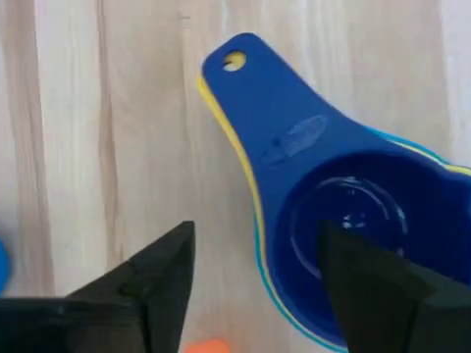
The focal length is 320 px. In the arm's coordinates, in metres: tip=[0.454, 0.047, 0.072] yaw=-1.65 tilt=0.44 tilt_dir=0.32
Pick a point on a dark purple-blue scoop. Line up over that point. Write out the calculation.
Dark purple-blue scoop: at (340, 185)
Where the gripper would land: (264, 216)
Gap right in the picture ~ 0.036 m
Gap up in the picture ~ 0.017 m
Picture right, in the arm's axes = (cos(yaw), sin(yaw)) = (cos(-1.65), sin(-1.65)) = (-0.079, -0.997)
Picture up, in the arm's axes = (-sin(yaw), cos(yaw)) = (0.997, -0.079)
Move = gap right * picture right + gap up * picture up = 0.036 * (-0.079, -0.997) + 0.017 * (0.997, -0.079) = (0.014, -0.037) m
Goal = tip + move = (0.454, 0.047) + (0.014, -0.037) = (0.468, 0.010) m
Distance to move = sqrt(0.014**2 + (-0.037)**2) = 0.040 m
Already lined up (within 0.02 m)? 0.040 >= 0.02, so no
